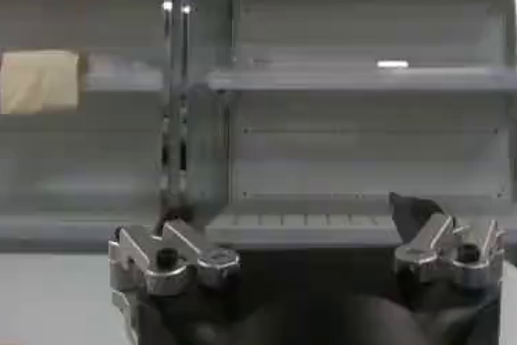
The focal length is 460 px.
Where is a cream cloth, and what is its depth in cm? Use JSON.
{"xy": [38, 73], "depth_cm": 112.1}
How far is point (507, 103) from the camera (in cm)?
144.7
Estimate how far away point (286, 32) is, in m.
1.509
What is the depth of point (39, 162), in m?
1.482
